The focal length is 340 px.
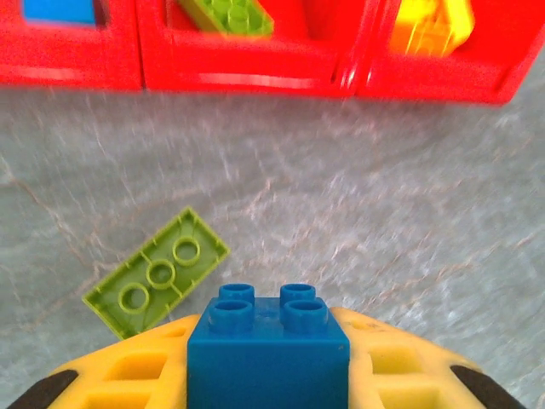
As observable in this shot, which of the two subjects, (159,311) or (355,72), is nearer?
(159,311)

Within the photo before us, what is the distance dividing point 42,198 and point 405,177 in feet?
0.731

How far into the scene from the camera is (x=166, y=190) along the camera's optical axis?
19.1cm

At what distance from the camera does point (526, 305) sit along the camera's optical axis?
0.231m

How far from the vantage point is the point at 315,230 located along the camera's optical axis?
0.207 m

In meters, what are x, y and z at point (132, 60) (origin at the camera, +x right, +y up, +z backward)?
(-0.066, 0.070, -0.162)

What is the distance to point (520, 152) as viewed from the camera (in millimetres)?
264

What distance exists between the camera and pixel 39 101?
0.610 feet

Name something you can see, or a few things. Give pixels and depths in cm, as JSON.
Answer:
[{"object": "blue lego", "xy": [267, 341], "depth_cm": 6.4}, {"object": "lime plate", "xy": [157, 271], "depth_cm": 16.1}]

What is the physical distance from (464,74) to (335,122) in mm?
86

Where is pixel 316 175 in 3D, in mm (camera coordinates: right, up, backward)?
(31, 20, -216)

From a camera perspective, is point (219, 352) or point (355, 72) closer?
point (219, 352)

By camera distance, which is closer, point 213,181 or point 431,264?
point 213,181

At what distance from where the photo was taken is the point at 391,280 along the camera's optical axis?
0.211m

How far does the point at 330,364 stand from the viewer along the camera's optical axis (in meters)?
0.065

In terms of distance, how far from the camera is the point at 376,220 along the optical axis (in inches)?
8.62

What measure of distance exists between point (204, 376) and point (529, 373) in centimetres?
25.3

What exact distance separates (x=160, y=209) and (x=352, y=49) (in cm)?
13.9
